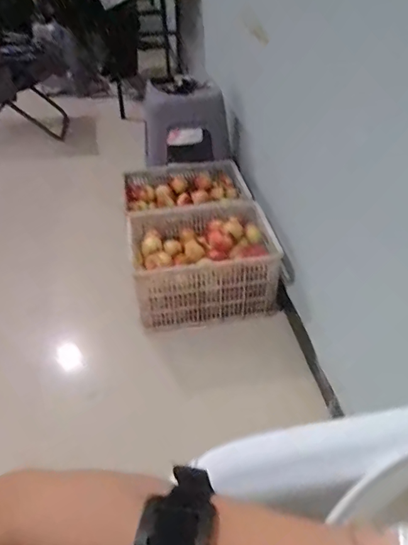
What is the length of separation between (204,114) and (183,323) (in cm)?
92.4

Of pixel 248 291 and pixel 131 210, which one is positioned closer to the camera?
pixel 248 291

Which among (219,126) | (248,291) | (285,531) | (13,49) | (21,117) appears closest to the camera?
(285,531)

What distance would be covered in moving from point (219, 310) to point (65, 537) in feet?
4.11

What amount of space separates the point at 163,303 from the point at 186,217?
347mm

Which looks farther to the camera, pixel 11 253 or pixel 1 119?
pixel 1 119

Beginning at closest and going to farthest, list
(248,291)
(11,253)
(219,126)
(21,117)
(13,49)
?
(248,291) < (11,253) < (219,126) < (13,49) < (21,117)

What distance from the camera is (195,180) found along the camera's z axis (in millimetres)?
1832

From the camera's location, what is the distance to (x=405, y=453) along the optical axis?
1.004 feet

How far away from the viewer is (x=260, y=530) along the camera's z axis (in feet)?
0.74

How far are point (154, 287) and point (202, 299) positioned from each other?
0.16 metres

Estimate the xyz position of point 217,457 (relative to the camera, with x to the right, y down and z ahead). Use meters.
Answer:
(0.009, 0.128, 0.309)

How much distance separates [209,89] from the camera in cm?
175.9

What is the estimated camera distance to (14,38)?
2.06m

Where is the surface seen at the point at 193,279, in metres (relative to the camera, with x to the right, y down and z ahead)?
(-0.033, 0.020, 1.371)

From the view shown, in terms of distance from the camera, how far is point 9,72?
239.2 cm

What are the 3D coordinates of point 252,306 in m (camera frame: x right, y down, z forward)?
(0.162, 0.112, 1.485)

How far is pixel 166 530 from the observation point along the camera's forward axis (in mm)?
219

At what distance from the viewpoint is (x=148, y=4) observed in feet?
8.33

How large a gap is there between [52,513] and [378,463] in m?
0.21

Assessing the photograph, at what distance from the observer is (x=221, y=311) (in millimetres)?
1481

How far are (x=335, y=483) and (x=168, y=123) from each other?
177.8 cm
